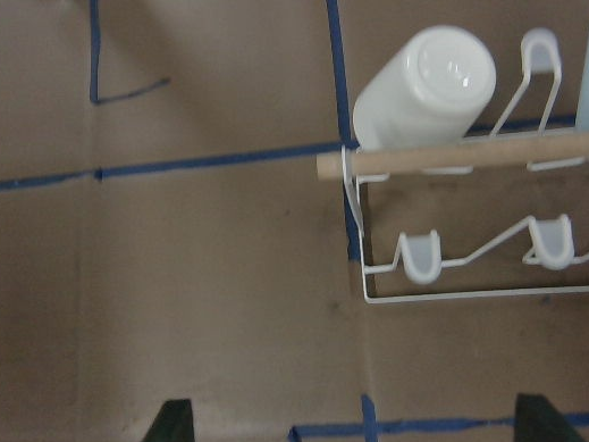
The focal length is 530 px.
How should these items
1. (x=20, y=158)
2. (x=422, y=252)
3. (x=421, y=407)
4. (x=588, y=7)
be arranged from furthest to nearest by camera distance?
(x=20, y=158), (x=588, y=7), (x=421, y=407), (x=422, y=252)

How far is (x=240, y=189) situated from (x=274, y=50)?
136 millimetres

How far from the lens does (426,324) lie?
0.423 meters

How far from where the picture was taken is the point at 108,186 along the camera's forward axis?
500 millimetres

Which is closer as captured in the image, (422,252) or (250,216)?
(422,252)

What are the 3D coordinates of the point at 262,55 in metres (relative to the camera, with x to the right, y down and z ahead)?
(-0.030, -0.156, 0.497)

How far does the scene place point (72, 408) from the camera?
0.466m

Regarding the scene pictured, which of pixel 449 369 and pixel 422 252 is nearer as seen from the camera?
pixel 422 252

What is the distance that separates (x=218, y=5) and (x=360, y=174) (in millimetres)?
326

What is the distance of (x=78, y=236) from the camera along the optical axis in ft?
1.627

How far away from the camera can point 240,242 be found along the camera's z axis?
466mm

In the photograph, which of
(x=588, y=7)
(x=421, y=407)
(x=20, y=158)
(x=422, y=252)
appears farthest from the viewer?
(x=20, y=158)

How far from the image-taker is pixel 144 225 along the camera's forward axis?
1.594ft

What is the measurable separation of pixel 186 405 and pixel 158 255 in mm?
347

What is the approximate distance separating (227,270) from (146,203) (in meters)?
0.101

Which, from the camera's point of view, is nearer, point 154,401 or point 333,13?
point 154,401

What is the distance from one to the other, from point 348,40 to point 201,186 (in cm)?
19.1

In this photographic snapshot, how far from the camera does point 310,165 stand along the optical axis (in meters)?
0.467

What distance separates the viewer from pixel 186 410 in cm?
14.1

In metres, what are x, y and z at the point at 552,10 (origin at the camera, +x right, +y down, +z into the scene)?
(0.225, -0.183, 0.451)

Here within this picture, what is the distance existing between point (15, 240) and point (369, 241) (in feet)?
1.094

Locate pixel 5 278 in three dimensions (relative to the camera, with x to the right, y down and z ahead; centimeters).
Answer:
(-27.0, 5.4, 50.2)

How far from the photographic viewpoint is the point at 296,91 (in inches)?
19.01
